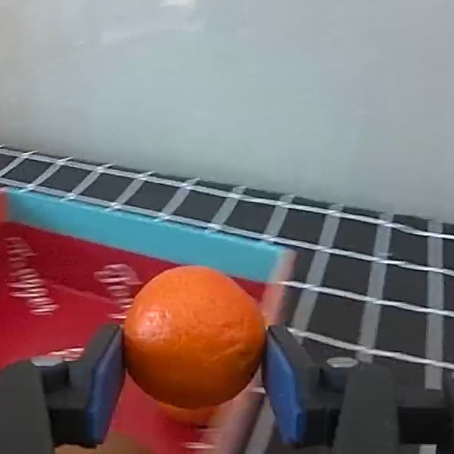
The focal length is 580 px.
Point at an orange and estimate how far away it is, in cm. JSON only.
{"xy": [192, 330], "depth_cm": 11.8}
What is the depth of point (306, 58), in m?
0.438
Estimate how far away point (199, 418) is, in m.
0.235
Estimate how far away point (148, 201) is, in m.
0.431
